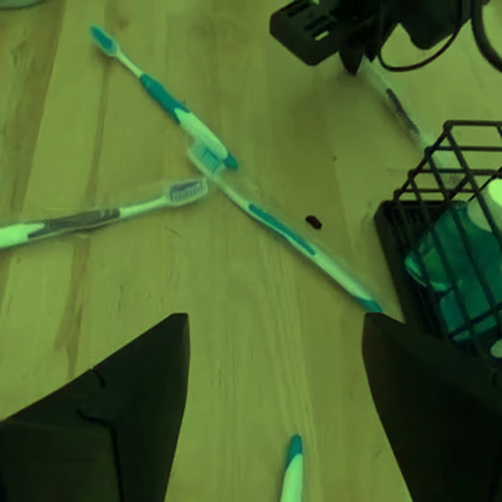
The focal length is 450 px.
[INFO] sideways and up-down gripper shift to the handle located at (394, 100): 140 mm right / 42 mm up
